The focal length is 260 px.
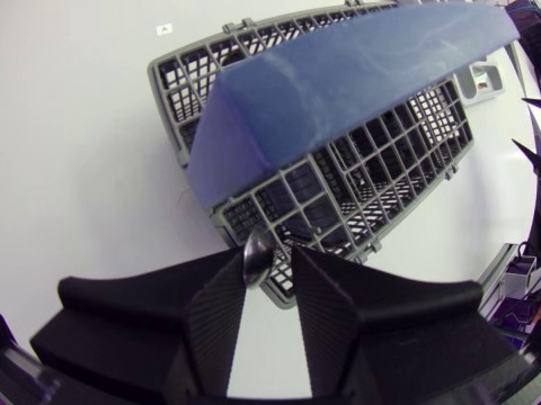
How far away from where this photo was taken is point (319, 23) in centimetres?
13.7

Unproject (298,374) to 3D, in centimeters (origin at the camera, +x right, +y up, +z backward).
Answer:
(3.2, -20.2, -25.0)

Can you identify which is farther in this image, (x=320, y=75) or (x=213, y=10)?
(x=213, y=10)

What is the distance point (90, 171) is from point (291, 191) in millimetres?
201

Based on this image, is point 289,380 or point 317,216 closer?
point 317,216

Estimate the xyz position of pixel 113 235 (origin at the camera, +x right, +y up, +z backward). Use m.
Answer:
(-0.148, -0.034, -0.208)

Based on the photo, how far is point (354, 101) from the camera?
0.033 metres

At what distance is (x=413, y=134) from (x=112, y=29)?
32.7 cm

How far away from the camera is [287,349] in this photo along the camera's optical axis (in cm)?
24.7

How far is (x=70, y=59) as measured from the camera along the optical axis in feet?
0.626

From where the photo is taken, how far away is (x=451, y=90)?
0.543ft

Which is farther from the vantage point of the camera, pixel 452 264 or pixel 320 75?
pixel 452 264

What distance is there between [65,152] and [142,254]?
0.133 metres

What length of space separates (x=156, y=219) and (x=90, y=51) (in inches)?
8.31

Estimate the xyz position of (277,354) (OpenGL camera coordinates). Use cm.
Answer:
(0.8, -16.8, -24.4)

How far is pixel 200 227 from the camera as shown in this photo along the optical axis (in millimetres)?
229

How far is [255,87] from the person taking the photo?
32 millimetres

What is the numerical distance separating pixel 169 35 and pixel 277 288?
273mm

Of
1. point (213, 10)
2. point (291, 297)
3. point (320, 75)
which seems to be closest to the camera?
point (320, 75)

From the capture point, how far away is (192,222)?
0.746ft

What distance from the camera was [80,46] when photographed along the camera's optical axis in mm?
193

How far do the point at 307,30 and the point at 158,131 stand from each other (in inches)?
6.38

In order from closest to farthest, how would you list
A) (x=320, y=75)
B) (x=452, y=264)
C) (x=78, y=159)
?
1. (x=320, y=75)
2. (x=78, y=159)
3. (x=452, y=264)
